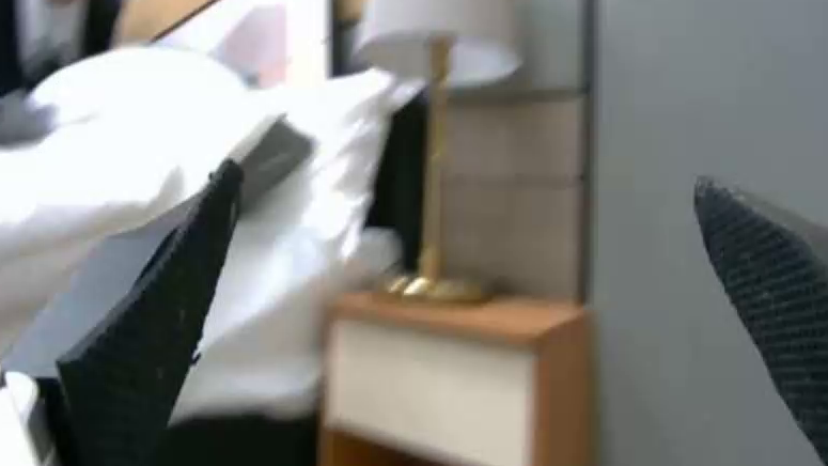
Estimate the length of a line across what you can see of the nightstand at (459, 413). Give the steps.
True span ≈ 49.0 cm
Edges: (323, 408), (593, 418)
Span in pixels = √((593 − 323)² + (418 − 408)²) = 270 px
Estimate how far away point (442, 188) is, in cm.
116.3
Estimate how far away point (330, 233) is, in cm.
94.2
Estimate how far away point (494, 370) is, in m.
0.741
